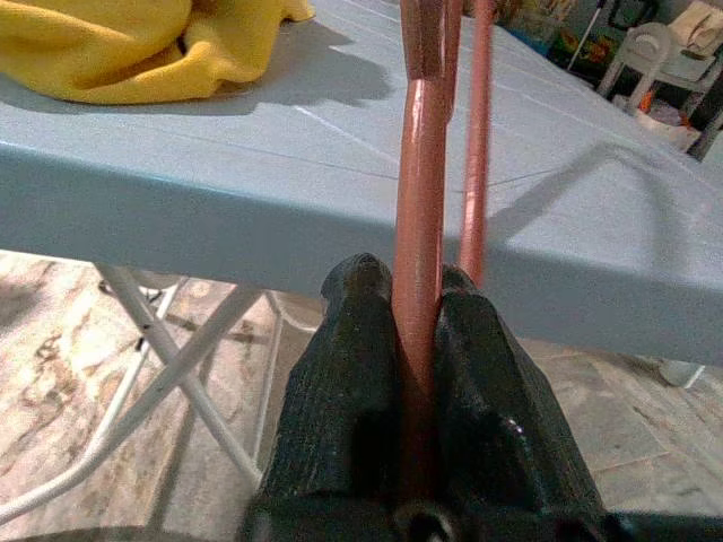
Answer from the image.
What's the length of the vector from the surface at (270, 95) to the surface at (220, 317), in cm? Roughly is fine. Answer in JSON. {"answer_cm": 30}
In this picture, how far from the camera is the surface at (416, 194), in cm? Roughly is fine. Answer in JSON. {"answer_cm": 9}
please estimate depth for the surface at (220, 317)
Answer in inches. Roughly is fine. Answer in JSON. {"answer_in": 18}
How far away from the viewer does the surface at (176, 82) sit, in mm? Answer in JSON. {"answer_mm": 165}
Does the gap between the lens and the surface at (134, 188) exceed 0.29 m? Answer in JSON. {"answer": false}
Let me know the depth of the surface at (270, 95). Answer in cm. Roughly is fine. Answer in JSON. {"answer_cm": 19}
